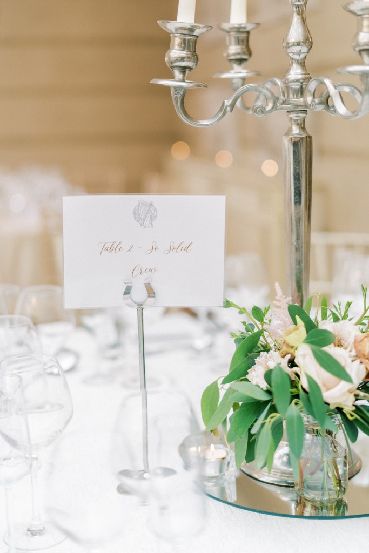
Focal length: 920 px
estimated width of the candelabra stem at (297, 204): 2.8 cm
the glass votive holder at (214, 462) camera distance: 89.3 cm
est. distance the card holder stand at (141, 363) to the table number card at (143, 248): 11.3 cm
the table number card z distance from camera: 89.2 cm
